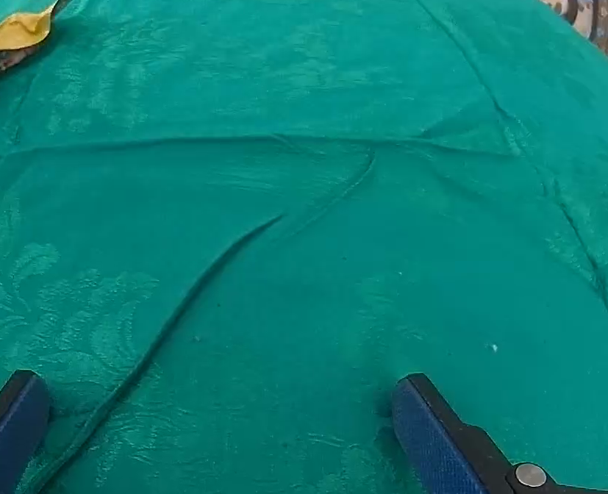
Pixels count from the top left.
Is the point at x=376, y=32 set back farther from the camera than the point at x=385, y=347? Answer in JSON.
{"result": true}
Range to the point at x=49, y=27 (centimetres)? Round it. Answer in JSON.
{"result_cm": 21}
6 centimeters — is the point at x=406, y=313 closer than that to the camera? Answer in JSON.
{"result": false}
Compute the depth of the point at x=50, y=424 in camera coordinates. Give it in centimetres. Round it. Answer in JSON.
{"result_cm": 10}
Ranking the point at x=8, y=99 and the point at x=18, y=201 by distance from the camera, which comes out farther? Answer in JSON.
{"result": "point at x=8, y=99"}
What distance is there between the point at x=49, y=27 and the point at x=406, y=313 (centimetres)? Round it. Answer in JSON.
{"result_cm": 24}
